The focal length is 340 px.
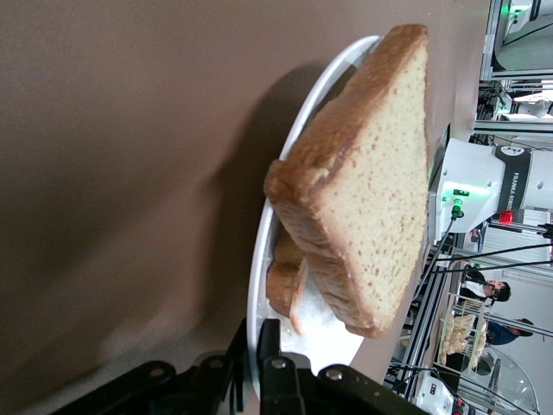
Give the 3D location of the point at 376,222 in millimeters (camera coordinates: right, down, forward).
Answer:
(46, 5, 158)

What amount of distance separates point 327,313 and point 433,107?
448mm

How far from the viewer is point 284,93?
17.6 cm

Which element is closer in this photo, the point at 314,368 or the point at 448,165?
the point at 314,368

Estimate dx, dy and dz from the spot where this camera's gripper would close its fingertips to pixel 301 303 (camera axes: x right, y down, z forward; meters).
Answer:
(0.022, -0.015, 0.007)

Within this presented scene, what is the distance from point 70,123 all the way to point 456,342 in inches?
69.36

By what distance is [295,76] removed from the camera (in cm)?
18.3

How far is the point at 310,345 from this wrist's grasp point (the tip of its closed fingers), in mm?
49

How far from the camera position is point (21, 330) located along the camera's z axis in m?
0.090

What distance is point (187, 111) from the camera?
125 mm

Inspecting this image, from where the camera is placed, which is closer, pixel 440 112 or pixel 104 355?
pixel 104 355

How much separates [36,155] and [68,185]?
0.037ft

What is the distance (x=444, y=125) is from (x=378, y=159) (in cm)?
59.4

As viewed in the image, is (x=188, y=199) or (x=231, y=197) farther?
(x=231, y=197)

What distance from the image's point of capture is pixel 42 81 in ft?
0.278

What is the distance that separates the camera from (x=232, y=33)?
137 mm

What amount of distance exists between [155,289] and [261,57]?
112mm

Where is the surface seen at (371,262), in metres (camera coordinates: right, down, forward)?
(0.045, 0.025, 0.163)

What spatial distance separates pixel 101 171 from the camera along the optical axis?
101 mm

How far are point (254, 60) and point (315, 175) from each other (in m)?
0.074

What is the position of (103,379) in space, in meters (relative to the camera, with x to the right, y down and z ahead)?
(-0.060, 0.057, 0.113)

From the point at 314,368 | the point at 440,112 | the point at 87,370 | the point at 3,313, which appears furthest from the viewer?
the point at 440,112

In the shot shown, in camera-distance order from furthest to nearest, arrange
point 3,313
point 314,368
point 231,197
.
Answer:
point 314,368 → point 231,197 → point 3,313

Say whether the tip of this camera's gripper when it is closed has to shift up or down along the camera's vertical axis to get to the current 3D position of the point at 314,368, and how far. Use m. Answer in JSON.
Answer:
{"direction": "down", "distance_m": 0.033}

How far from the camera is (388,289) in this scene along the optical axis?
192mm

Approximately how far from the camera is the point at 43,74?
3.34 inches

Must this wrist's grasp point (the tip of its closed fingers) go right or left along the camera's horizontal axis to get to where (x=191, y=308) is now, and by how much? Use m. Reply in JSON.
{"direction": "left", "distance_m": 0.027}
